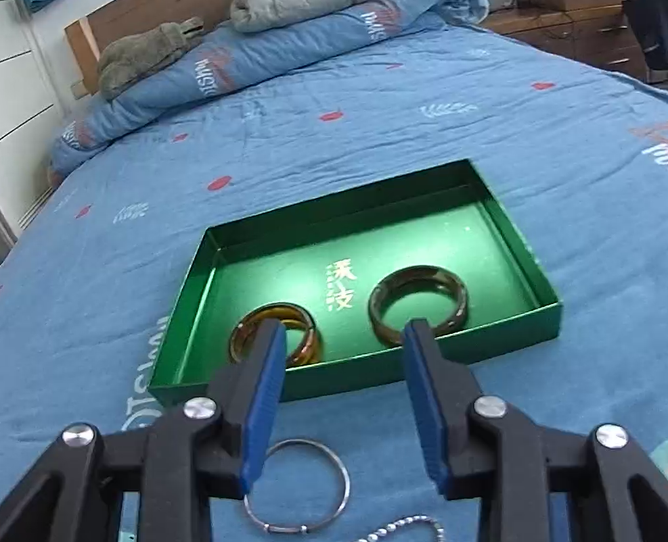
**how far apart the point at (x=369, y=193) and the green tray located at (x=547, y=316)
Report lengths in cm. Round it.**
24

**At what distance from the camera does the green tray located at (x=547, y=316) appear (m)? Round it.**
0.24

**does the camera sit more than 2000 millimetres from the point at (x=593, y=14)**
nope

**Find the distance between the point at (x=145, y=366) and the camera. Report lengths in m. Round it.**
0.36

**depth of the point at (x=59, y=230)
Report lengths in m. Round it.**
0.75

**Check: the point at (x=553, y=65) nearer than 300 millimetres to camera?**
nope

